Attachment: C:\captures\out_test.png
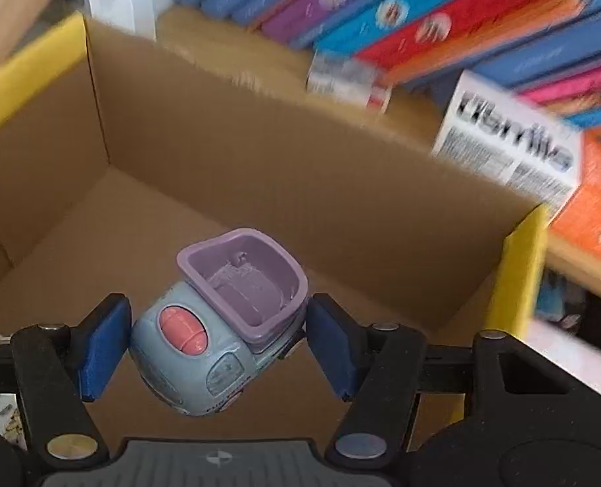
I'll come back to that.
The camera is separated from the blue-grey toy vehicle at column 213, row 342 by 120 millimeters.
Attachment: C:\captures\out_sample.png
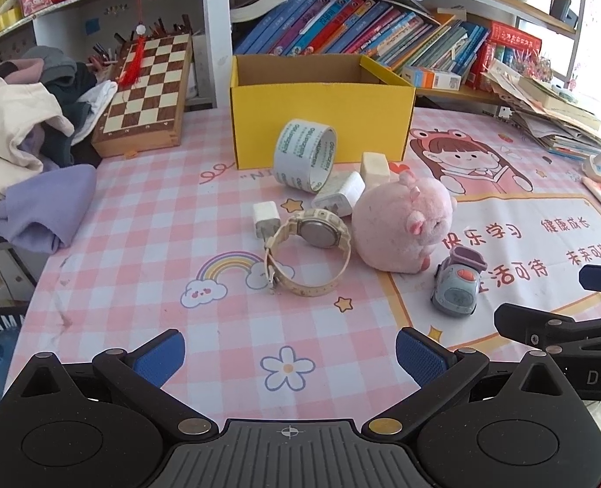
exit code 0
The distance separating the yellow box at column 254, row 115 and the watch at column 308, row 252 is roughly 184 millimeters.
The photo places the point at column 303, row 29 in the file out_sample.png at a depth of 579 millimeters.
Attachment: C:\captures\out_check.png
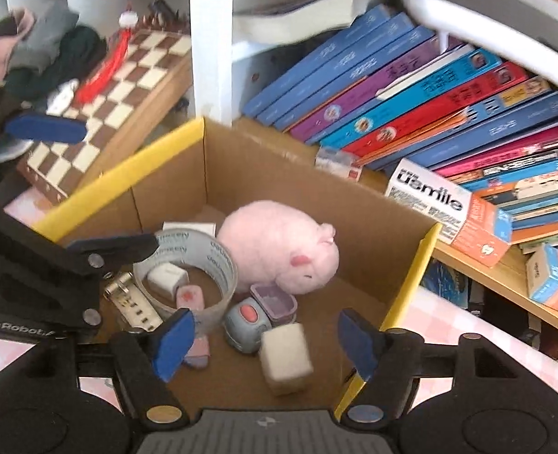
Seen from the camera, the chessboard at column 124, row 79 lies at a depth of 374 millimeters.
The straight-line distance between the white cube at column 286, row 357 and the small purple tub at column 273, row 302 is 54 millimeters.
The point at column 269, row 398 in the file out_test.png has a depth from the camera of 239 millimeters.
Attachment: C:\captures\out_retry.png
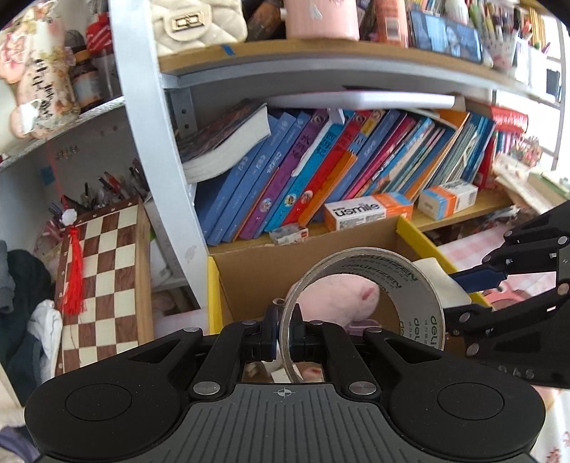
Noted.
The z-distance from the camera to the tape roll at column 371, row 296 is 273 millimeters.
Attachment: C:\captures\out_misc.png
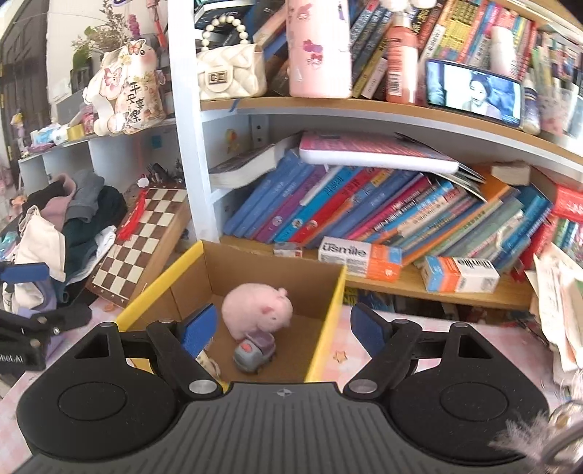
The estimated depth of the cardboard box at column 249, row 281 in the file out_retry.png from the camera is 305 millimeters.
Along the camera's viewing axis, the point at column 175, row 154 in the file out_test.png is 255 millimeters out.
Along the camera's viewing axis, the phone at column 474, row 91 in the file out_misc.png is 253 millimeters out.
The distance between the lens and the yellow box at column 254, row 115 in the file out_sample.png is 371 millimeters.
